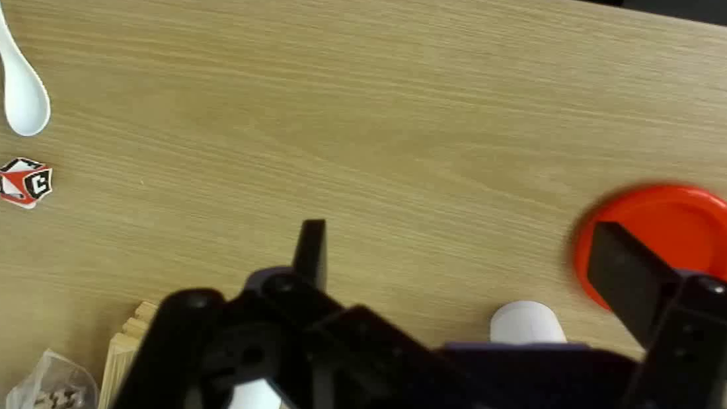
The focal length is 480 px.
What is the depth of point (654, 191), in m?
0.400
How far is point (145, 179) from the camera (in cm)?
46.8
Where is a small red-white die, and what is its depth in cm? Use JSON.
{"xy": [23, 182], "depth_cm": 45.2}
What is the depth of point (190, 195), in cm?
46.9
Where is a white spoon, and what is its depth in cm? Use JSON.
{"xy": [23, 84], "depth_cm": 43.8}
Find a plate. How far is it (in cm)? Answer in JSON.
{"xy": [694, 230], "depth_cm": 41.3}
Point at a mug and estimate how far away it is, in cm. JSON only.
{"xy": [523, 322], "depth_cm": 43.8}
